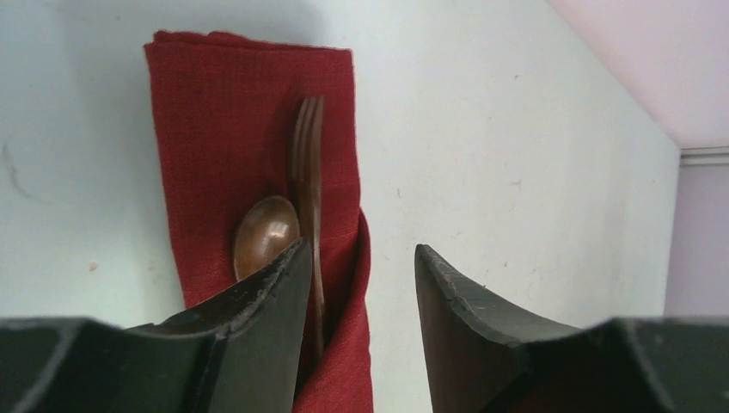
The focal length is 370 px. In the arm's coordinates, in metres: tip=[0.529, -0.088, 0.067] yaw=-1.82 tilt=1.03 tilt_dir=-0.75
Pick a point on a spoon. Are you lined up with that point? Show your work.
Spoon: pixel (266, 234)
Where the gripper would land if lowered straight down: (323, 244)
Error right in the image ≈ -0.031 m
Error up in the image ≈ 0.008 m
Image right, in the arm's axes = (cos(yaw), sin(yaw)) = (cos(-1.82), sin(-1.82)) = (-0.247, -0.969)
Image up, in the arm's axes = (-sin(yaw), cos(yaw)) = (0.969, -0.247)
Move = error right · image right + error up · image up = -0.031 · (-0.247, -0.969) + 0.008 · (0.969, -0.247) = (0.015, 0.028) m
New position = tip + move = (0.529, -0.088) + (0.015, 0.028) = (0.544, -0.060) m
Length of the move = √(0.015² + 0.028²) = 0.032 m
Lined up (within 0.02 m)? 0.032 ≥ 0.02, so no
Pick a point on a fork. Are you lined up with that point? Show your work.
Fork: pixel (304, 148)
Where the gripper would land if lowered straight down: (323, 244)
Error right in the image ≈ -0.014 m
Error up in the image ≈ 0.042 m
Image right, in the arm's axes = (cos(yaw), sin(yaw)) = (cos(-1.82), sin(-1.82)) = (-0.247, -0.969)
Image up, in the arm's axes = (-sin(yaw), cos(yaw)) = (0.969, -0.247)
Move = error right · image right + error up · image up = -0.014 · (-0.247, -0.969) + 0.042 · (0.969, -0.247) = (0.044, 0.003) m
New position = tip + move = (0.529, -0.088) + (0.044, 0.003) = (0.573, -0.085) m
Length of the move = √(0.044² + 0.003²) = 0.044 m
Lined up (within 0.02 m)? 0.044 ≥ 0.02, so no
